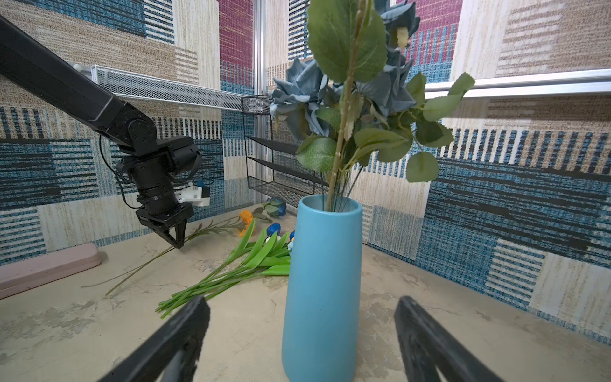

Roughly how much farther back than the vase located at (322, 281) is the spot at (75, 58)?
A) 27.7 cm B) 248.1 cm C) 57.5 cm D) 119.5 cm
A
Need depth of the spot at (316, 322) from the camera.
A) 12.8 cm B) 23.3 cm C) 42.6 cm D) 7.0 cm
B
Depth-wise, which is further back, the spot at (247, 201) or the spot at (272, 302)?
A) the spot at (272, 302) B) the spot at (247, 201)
B
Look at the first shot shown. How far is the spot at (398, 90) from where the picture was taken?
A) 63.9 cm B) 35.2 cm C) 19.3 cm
C
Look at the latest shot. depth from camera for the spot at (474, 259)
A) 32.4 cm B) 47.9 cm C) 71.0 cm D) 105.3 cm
B
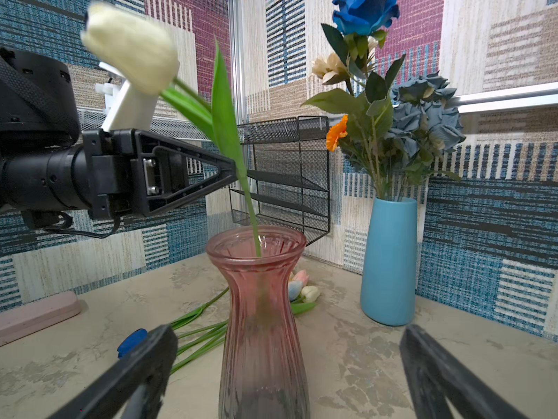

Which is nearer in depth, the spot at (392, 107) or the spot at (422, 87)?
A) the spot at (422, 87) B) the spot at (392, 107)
B
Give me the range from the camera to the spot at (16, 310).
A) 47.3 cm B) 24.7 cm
A
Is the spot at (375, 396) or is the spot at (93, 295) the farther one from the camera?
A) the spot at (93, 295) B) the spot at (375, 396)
A
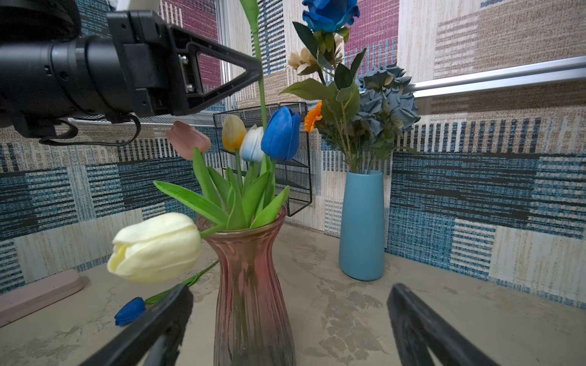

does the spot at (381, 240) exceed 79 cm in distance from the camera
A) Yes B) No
B
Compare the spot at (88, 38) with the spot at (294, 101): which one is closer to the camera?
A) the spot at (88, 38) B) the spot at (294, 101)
A
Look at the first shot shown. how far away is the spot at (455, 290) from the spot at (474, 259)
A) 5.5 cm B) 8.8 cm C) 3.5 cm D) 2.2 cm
B
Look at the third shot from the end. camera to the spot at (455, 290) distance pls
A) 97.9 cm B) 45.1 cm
B
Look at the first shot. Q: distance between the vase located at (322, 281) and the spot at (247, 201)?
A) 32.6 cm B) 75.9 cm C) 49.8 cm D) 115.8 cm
B
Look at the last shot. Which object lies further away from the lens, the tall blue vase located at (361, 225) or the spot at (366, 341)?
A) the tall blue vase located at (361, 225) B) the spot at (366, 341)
A
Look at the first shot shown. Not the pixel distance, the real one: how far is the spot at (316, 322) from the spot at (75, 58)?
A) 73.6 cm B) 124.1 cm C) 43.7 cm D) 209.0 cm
A
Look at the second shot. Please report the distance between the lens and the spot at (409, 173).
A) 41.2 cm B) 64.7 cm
A
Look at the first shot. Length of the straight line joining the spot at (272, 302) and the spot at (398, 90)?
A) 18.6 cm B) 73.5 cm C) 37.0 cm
C
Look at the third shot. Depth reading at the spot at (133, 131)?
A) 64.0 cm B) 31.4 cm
A
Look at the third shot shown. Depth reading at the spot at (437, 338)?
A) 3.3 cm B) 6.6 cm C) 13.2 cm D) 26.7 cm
B
